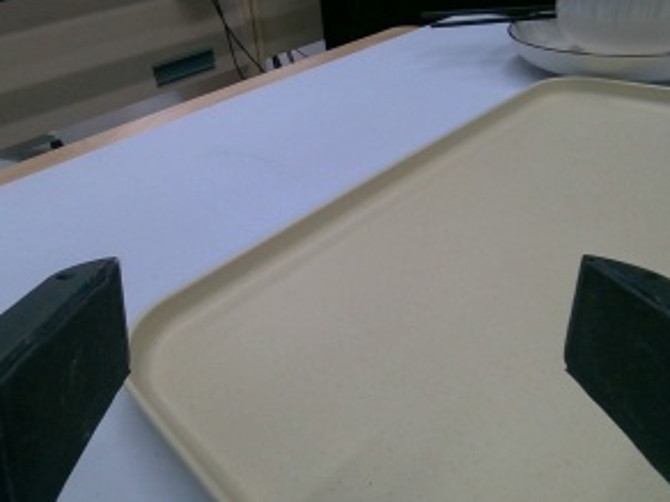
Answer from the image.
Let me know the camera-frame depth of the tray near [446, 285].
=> 22.0 cm or so.
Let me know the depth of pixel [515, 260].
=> 23.1 cm or so.
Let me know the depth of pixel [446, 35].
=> 56.4 cm or so.
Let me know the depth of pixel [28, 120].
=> 118.7 cm or so.
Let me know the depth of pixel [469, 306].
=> 21.0 cm or so.
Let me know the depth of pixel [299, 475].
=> 15.3 cm or so.
